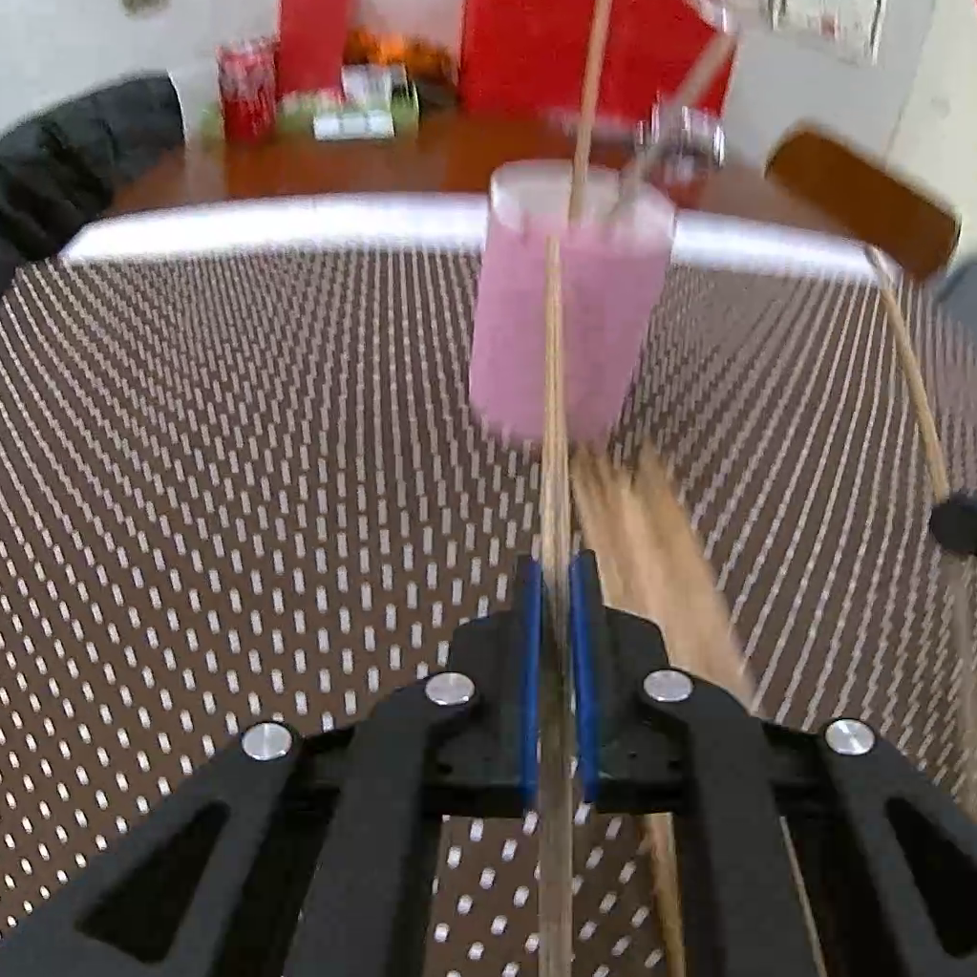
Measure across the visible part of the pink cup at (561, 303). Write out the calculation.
Actual size ~ 7.4 cm
Edges: (478, 292), (649, 315)
Size in pixels = sqrt((649 - 478)**2 + (315 - 292)**2) = 173 px
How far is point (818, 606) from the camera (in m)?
0.23
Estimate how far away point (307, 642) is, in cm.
18.5
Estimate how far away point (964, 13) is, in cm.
96.6
